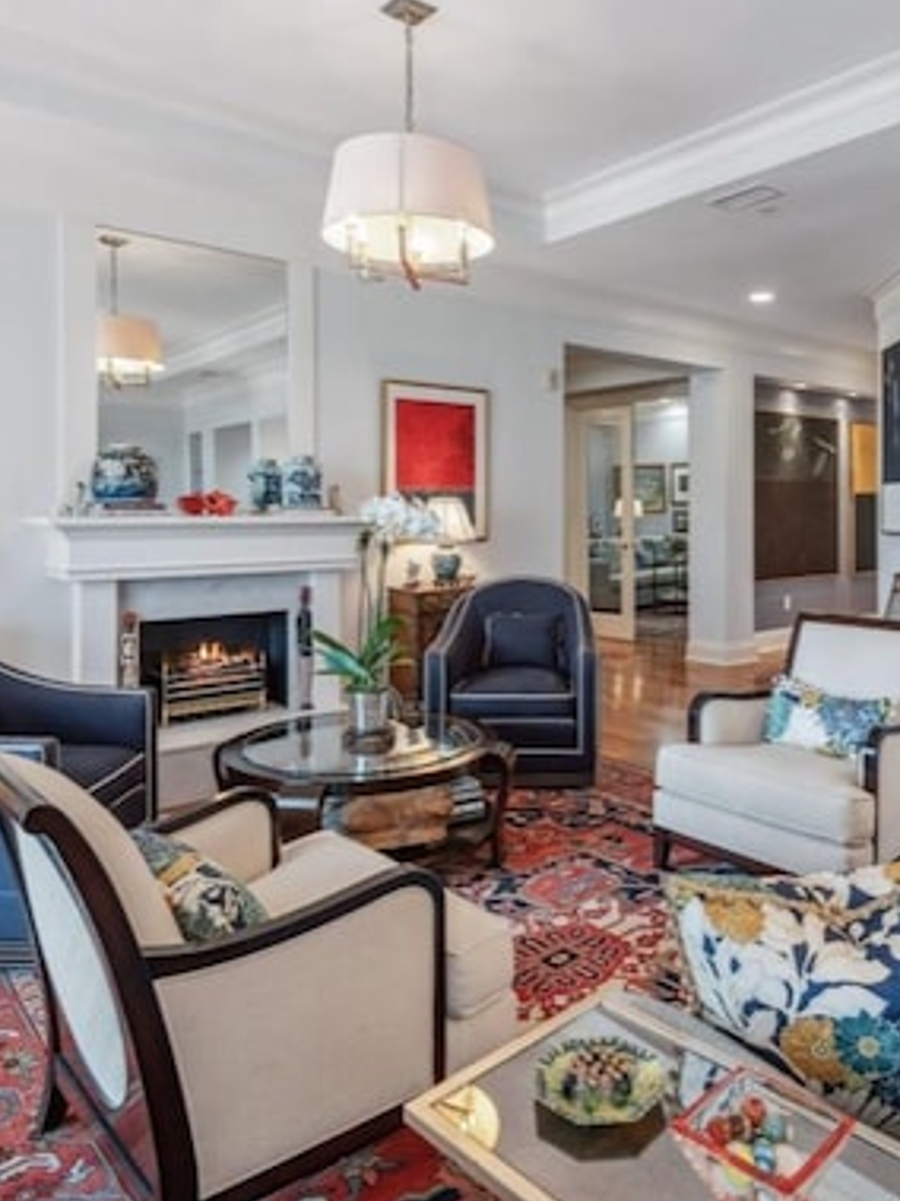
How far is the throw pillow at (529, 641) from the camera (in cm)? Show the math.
Edge pixels: (484, 639), (563, 639)
Physical size ~ 38.5 cm
Apparent size = 563 - 484 = 79 px
Focal length ~ 910 px
Depth = focal length * physical size / apparent size = 910 * 38.5 / 79 = 443.5 cm
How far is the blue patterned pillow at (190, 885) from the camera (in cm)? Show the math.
Edge pixels: (148, 829), (207, 942)
Physical size ~ 22.5 cm
Apparent size = sqrt((207 - 148)**2 + (942 - 829)**2) = 127 px
Depth = focal length * physical size / apparent size = 910 * 22.5 / 127 = 161.2 cm
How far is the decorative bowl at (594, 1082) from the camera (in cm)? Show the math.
Edge pixels: (536, 1082), (670, 1082)
Physical size ~ 16.7 cm
Apparent size = 670 - 536 = 134 px
Depth = focal length * physical size / apparent size = 910 * 16.7 / 134 = 113.4 cm
